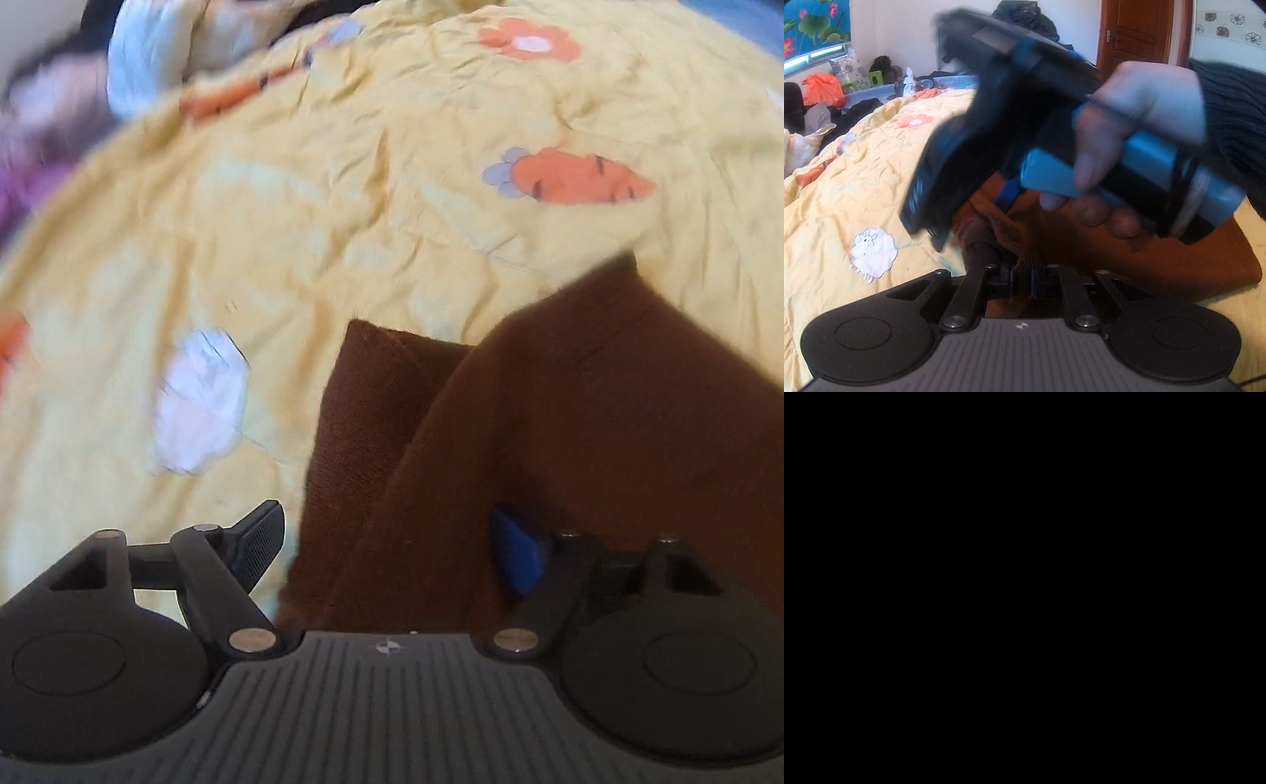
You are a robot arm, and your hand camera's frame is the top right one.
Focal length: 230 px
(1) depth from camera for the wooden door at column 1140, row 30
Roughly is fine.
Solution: It's 1.72 m away.
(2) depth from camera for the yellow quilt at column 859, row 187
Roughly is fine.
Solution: It's 0.28 m away.
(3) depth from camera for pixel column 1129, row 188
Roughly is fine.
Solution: It's 0.10 m away.
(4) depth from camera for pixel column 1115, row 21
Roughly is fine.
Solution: It's 1.70 m away.
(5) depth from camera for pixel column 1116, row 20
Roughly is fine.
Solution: It's 1.69 m away.
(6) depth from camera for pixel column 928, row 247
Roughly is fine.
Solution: It's 0.21 m away.
